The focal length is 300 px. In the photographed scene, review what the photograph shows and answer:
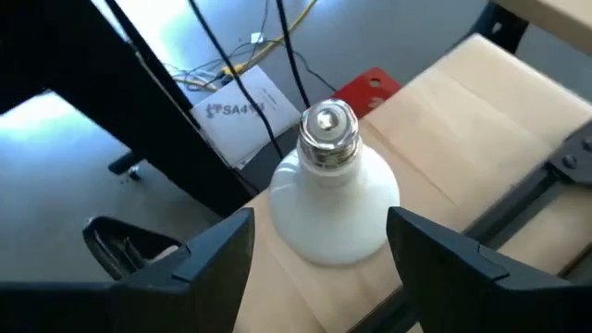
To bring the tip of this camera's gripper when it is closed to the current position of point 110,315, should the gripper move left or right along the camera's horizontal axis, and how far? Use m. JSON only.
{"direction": "left", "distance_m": 0.032}

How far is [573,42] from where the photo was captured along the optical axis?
0.309 meters

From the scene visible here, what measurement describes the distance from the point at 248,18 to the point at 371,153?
4.936 feet

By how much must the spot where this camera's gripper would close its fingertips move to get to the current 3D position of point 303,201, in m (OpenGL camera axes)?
(-0.006, -0.001, -0.079)

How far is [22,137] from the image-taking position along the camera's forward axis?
1.373m

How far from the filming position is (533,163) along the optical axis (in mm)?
225

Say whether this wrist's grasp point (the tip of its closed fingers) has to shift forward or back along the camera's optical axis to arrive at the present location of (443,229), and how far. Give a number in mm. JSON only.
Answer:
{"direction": "back", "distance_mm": 24}

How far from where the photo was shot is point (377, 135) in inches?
10.09

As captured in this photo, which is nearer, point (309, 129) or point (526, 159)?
point (309, 129)

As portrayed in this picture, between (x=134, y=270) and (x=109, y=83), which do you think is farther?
(x=109, y=83)

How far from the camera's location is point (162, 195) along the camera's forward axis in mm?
1123

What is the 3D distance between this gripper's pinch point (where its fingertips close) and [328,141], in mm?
35

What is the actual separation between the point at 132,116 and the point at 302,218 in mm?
241

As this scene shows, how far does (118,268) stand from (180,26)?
1.657 metres

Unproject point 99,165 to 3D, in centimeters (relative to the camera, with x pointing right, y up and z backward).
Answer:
(-82.2, 1.6, -123.0)

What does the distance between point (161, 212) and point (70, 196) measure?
1.392 ft

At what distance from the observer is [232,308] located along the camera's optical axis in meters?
0.080

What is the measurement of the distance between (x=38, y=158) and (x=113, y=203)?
1.616ft

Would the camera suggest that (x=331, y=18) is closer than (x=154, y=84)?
No

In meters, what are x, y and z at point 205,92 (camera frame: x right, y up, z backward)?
(-0.406, 0.335, -1.316)

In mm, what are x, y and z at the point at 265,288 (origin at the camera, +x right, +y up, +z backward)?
(-23, -85, -214)

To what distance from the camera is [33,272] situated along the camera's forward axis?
3.531ft

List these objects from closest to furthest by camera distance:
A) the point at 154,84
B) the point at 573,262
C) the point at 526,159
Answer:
the point at 573,262
the point at 526,159
the point at 154,84

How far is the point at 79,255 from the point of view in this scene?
107.8 cm

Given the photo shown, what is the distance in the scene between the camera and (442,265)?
0.074 metres

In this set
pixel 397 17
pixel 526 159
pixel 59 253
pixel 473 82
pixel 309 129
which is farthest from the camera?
pixel 397 17

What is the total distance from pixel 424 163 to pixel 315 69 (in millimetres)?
1125
